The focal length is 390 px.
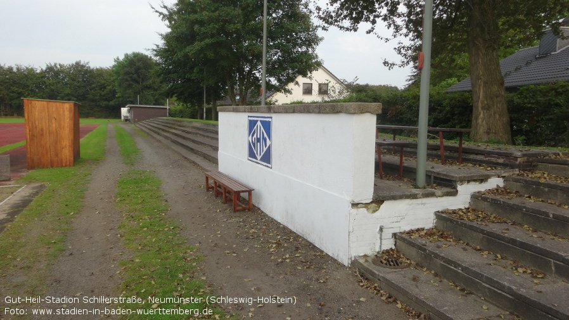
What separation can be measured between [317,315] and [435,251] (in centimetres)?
139

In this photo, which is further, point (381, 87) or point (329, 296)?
point (381, 87)

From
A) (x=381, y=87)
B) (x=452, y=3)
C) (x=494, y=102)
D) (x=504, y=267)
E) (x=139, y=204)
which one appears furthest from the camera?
(x=381, y=87)

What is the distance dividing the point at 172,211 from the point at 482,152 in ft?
17.9

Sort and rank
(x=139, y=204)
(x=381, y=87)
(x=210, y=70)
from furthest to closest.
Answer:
(x=381, y=87) > (x=210, y=70) > (x=139, y=204)

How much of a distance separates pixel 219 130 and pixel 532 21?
8.54 meters

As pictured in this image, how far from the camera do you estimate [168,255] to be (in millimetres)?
5039

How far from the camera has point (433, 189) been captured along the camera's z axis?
4.86 m

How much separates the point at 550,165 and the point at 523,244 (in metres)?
2.10

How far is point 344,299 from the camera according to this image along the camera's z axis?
3832mm

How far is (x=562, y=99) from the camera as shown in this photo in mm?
8430

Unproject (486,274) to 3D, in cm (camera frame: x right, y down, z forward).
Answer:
(178, 101, 341)

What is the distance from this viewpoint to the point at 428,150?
722cm

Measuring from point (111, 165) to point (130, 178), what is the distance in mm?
3071

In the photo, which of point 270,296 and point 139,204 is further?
point 139,204

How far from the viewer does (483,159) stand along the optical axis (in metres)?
5.81

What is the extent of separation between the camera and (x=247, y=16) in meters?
22.4

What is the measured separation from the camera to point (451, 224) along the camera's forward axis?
4.48 m

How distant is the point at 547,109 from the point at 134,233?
30.9 feet

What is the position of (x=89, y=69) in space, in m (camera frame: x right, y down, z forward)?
(-40.01, -18.55, 78.94)

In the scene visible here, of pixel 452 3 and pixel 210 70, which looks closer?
pixel 452 3

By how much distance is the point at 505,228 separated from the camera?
13.3ft

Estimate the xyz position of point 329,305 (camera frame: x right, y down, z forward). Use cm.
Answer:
(44, 141, 373)
